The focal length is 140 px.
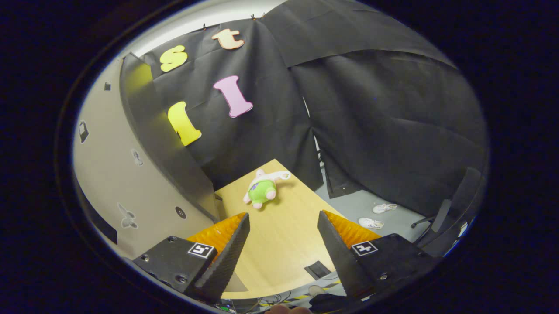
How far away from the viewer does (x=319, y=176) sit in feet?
4.03

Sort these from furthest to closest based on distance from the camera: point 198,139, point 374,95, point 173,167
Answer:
point 198,139 → point 374,95 → point 173,167

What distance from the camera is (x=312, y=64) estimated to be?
2.151ft

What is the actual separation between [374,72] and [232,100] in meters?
0.82

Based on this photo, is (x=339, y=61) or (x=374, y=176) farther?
(x=374, y=176)

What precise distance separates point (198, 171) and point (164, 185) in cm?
30.4

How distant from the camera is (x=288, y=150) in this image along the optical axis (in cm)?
100.1

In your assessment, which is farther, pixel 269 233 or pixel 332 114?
pixel 332 114

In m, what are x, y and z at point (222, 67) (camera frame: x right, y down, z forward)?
(-0.385, -0.692, 0.668)

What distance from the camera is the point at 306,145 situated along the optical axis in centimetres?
104.3

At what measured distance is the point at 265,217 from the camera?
1.599 ft

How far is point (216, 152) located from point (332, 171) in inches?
36.25

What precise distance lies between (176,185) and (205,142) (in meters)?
0.56

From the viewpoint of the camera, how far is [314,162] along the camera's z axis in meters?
1.14

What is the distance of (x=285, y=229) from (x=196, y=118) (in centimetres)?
81.9

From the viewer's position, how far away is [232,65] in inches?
26.79

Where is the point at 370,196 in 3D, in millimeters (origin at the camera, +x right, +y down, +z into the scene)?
(777, 348, 1003)

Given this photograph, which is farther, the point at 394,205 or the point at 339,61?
the point at 394,205

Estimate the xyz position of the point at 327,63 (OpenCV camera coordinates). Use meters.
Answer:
(0.260, -0.623, 0.579)

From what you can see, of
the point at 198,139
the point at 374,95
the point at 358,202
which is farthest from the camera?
the point at 358,202

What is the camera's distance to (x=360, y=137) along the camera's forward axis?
0.75 meters

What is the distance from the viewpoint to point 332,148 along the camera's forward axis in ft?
3.17

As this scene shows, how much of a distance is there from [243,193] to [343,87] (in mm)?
830
